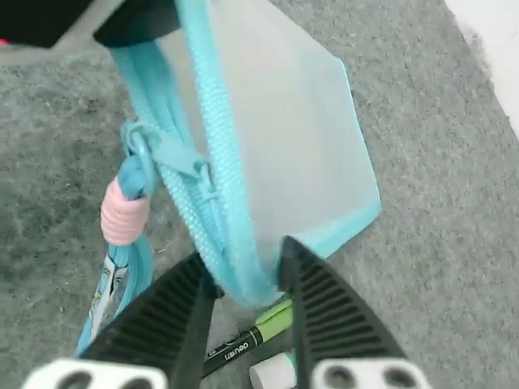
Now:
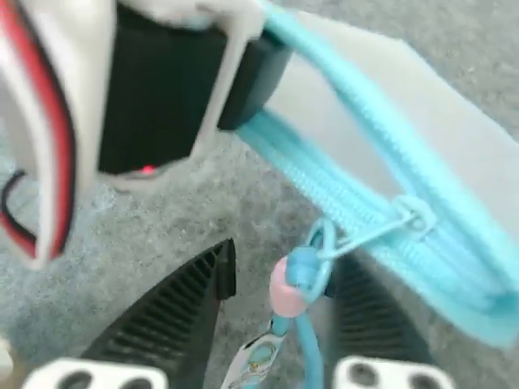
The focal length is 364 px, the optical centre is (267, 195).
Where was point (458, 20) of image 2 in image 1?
out of view
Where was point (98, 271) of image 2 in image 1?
out of view
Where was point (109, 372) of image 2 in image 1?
on the gripper
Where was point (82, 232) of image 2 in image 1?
out of view
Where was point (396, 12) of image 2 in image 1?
out of view
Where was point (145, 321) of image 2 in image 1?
on the gripper
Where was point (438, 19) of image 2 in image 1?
out of view
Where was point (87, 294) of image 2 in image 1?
out of view
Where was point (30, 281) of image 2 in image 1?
out of view
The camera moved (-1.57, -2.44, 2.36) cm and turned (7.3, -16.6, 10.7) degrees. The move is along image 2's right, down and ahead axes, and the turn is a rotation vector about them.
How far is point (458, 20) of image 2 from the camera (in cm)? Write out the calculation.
Same point in image 1: out of view, so can't triangulate
Depth ≈ 29.6 cm
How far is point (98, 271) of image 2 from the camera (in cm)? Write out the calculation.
Same point in image 1: out of view, so can't triangulate
Depth ≈ 20.6 cm
